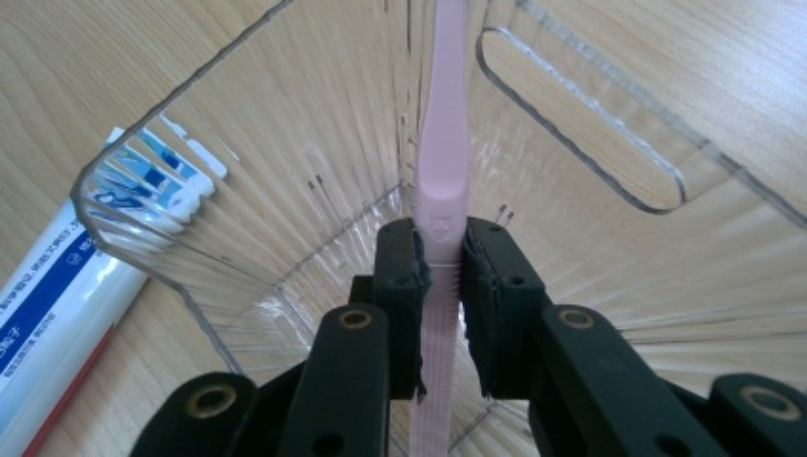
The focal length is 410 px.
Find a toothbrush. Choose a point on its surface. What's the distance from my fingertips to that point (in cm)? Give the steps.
Where the fingertips would meet: pixel (435, 260), depth ≈ 11.2 cm
Toothbrush: pixel (444, 162), depth ≈ 9.5 cm
Ahead = object depth − fingertip depth = 9.5 − 11.2 = -1.7 cm
Right of the fingertips ≈ 0.1 cm
Down from the fingertips ≈ -2.4 cm
Total distance = √(ahead² + right² + down²) = √((-1.7)² + 0.1² + (-2.4)²) = 2.9 cm
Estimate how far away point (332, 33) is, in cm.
9.7
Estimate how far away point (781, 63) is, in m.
0.205
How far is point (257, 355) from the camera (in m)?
0.170
